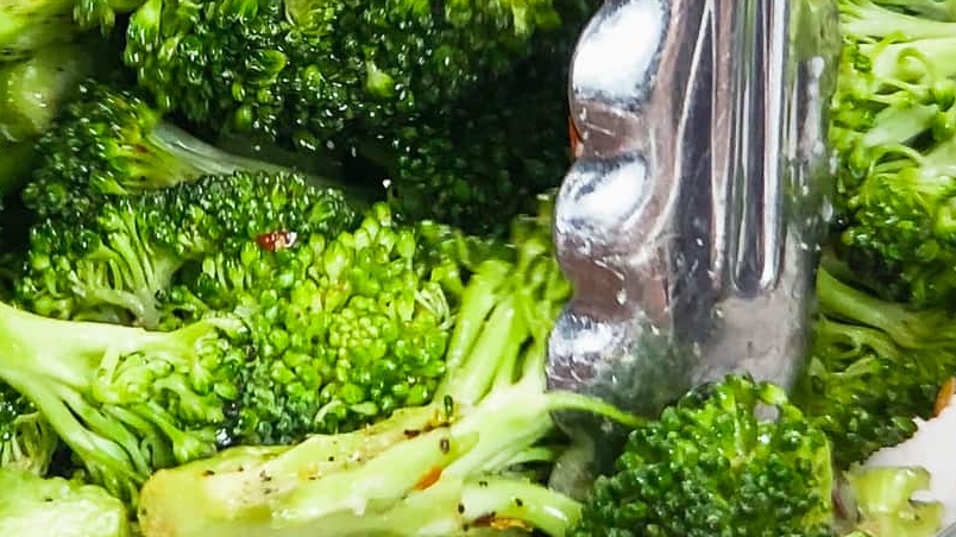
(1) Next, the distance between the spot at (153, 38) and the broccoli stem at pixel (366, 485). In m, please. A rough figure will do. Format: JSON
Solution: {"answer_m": 0.05}
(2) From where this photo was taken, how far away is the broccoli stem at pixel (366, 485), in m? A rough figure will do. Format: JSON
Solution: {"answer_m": 0.24}
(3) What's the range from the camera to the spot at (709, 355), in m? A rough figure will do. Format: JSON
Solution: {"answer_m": 0.25}
